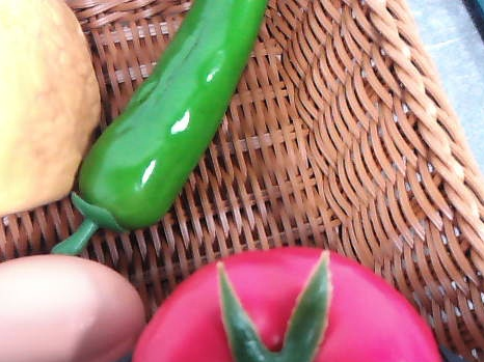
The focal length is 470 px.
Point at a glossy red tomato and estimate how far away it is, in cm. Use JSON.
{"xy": [287, 343], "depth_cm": 10.5}
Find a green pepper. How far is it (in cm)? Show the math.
Position in the image: (172, 115)
Edges: (127, 105), (202, 153)
Apparent span = √((202 − 127)² + (153 − 105)²) = 89 px
True span ≈ 3.0 cm
Depth = focal length × true span / apparent span = 470 × 3.0 / 89 = 15.8 cm
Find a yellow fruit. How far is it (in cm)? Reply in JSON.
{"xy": [11, 104], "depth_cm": 14.1}
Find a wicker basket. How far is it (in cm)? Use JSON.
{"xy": [385, 156], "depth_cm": 15.7}
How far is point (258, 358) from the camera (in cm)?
10.3
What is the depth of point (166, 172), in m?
0.165
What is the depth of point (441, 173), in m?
0.138
